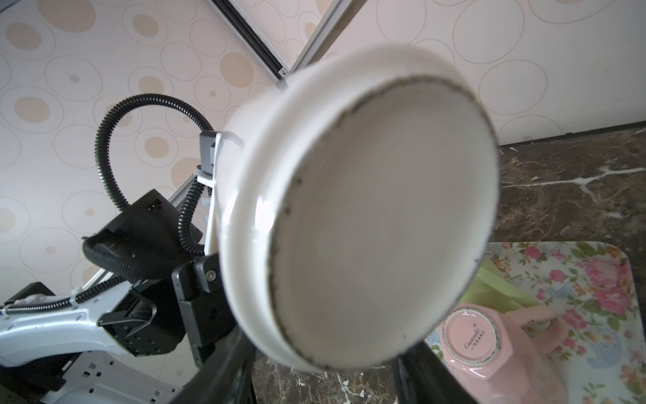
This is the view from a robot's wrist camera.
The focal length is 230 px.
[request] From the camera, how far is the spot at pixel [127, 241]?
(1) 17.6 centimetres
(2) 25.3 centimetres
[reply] 1
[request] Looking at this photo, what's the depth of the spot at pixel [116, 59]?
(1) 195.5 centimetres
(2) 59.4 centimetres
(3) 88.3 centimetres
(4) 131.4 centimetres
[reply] 2
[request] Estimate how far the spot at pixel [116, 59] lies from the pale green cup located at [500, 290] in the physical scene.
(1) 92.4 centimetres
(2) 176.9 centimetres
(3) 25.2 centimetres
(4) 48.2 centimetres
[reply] 1
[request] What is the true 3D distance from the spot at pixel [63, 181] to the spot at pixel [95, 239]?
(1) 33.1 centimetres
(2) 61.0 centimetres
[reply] 2
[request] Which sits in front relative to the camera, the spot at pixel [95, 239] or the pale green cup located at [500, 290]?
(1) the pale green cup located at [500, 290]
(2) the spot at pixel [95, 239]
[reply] 2
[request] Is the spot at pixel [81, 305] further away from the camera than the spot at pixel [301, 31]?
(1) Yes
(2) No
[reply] 2
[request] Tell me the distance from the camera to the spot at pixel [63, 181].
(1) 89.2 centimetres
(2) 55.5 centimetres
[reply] 2
